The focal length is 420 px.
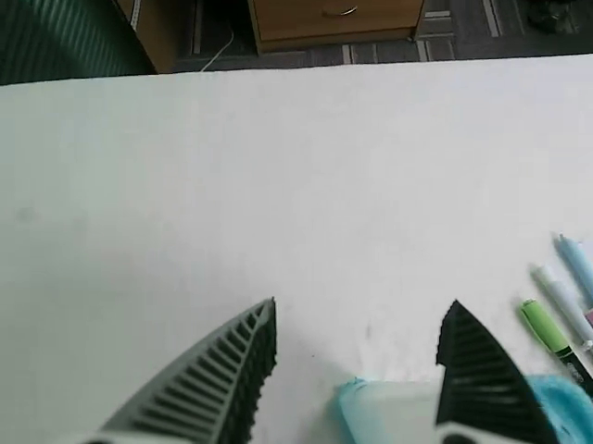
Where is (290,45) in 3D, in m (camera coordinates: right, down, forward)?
(0.012, -0.517, 1.281)

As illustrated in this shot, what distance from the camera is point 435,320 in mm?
316

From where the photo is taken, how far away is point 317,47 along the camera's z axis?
50.76 inches

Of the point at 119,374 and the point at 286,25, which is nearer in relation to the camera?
the point at 119,374

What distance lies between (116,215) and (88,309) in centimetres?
7.5

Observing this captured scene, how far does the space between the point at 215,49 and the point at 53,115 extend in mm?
1047

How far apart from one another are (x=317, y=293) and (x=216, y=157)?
0.136 metres

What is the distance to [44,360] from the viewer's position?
315mm

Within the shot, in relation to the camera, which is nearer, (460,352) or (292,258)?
(460,352)

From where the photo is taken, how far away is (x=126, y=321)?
32.0 cm

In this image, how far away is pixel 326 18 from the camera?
1193 millimetres

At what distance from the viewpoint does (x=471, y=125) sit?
34.5 centimetres

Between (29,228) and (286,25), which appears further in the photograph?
(286,25)

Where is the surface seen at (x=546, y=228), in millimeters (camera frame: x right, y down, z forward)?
(201, 9, 328)

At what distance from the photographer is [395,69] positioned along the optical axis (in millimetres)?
355

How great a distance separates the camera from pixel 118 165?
0.344 meters

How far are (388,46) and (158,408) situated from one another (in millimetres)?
1364

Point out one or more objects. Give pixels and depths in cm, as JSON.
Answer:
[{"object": "bare tabletop", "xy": [279, 166], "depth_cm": 34.1}, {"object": "pens", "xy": [546, 331], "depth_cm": 31.0}]
